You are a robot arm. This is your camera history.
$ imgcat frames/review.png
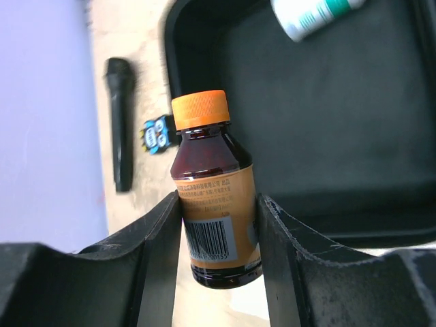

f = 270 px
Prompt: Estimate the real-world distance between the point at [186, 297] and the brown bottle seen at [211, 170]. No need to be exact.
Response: 371 mm

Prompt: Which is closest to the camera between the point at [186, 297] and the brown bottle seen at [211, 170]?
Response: the brown bottle seen at [211, 170]

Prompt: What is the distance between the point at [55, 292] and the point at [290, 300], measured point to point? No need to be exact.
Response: 65 mm

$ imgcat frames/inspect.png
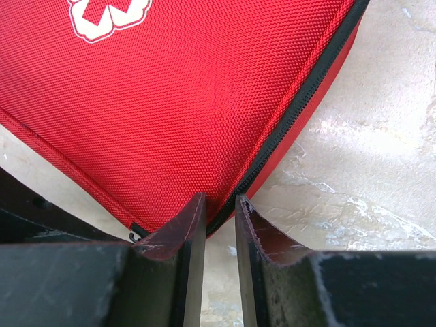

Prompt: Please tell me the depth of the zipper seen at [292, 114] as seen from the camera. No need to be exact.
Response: 132 mm

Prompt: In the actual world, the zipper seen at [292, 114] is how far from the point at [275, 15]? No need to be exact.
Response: 48 mm

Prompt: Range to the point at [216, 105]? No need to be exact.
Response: 137 mm

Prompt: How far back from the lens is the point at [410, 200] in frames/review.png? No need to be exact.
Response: 227 mm

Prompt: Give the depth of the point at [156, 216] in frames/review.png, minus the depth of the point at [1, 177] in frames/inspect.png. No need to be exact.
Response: -35 mm

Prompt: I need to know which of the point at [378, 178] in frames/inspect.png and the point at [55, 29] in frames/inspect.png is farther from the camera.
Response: the point at [378, 178] in frames/inspect.png

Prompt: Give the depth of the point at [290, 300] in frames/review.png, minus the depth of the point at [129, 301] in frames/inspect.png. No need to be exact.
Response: 38 mm

